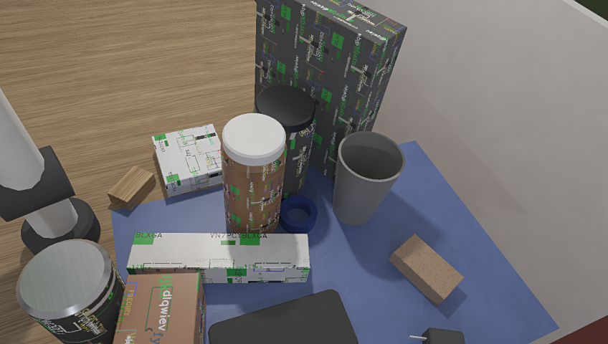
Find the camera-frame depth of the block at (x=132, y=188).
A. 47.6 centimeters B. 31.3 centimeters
A.

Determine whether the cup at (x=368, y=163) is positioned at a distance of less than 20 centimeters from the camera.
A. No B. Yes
A.

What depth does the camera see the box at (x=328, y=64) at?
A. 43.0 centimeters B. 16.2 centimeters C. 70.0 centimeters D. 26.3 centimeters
A.

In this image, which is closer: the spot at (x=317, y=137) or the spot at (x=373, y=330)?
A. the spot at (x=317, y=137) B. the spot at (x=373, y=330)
B.

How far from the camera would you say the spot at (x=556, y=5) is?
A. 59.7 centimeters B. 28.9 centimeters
A.

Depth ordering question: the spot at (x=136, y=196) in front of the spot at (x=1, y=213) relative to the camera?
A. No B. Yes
A.

